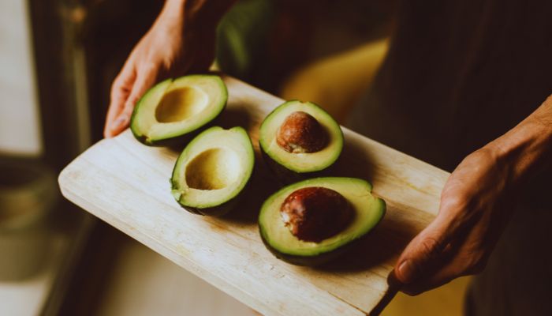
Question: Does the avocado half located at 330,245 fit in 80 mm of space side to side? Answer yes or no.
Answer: yes

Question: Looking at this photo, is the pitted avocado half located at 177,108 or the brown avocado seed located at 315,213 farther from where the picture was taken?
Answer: Of the pair the pitted avocado half located at 177,108 and the brown avocado seed located at 315,213, the one farther out is the pitted avocado half.

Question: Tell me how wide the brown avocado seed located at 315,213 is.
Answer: The brown avocado seed located at 315,213 measures 41 mm across.

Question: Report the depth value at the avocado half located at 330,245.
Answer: The depth of the avocado half located at 330,245 is 620 mm.

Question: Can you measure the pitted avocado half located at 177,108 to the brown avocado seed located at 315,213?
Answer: Going straight from the pitted avocado half located at 177,108 to the brown avocado seed located at 315,213 covers 194 mm.

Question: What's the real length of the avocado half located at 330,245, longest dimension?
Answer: From one end to the other, the avocado half located at 330,245 is roughly 95 mm.

